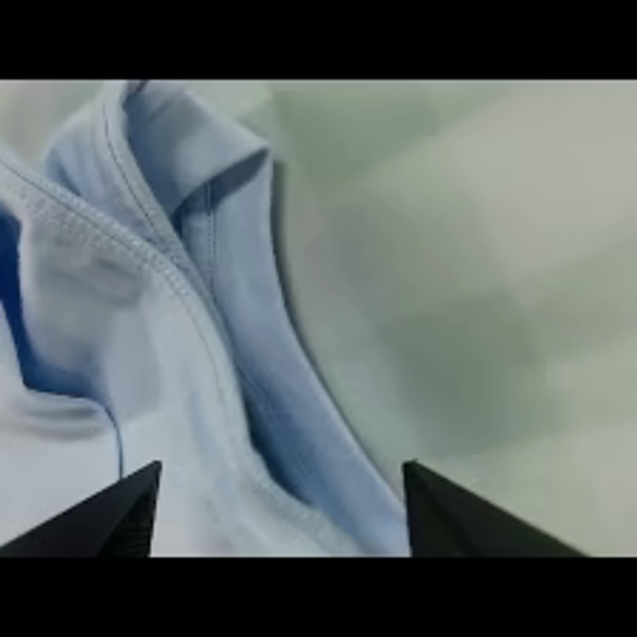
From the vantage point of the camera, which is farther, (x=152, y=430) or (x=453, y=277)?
(x=152, y=430)

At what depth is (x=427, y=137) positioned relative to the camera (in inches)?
6.59

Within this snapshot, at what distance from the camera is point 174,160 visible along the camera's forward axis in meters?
0.21

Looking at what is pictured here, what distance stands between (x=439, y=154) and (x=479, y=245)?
25 mm

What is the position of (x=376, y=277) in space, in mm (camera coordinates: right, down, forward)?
(28, -22, 185)

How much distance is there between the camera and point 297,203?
0.19 meters

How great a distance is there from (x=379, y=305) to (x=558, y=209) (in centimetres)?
5.3

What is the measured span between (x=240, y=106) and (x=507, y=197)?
0.08 meters

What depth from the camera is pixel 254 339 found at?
0.696ft

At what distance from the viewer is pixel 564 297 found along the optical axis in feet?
0.53

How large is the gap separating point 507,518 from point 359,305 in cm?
7.0

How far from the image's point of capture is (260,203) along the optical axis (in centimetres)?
19.8

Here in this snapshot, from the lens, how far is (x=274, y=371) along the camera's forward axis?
0.692 ft

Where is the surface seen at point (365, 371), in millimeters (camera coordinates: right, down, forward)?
(26, 5, 192)

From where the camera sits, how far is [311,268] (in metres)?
0.20

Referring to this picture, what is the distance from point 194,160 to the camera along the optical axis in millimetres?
203

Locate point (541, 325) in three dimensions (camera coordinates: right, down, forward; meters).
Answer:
(0.067, -0.008, 0.165)

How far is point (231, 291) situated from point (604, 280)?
0.357 feet

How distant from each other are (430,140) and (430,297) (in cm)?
4.0

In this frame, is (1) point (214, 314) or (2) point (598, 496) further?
(1) point (214, 314)

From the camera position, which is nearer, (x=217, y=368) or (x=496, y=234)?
(x=496, y=234)
